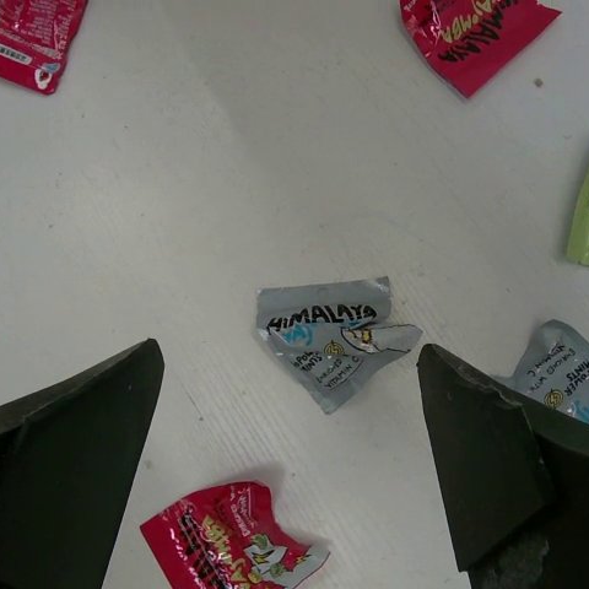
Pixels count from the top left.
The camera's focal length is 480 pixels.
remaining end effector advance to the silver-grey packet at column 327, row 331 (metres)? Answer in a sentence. The axial distance from the jaws to the silver-grey packet at column 327, row 331 is 0.092 metres.
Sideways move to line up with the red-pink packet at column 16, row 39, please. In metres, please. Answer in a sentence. The side-to-side move that centers the gripper on the red-pink packet at column 16, row 39 is 0.224 metres to the left.
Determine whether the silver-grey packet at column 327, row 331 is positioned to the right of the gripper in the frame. Yep
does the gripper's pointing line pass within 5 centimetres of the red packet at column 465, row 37 Nope
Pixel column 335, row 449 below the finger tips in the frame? Yep.
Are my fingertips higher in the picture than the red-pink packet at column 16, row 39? Nope.
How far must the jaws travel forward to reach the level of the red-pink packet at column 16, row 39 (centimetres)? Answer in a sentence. Looking down the gripper's axis, the fingertips are behind the red-pink packet at column 16, row 39 by 30.9 centimetres.
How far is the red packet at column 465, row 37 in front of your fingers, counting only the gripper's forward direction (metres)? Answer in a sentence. Along where the gripper points, the separation between its tips and the red packet at column 465, row 37 is 0.278 metres.
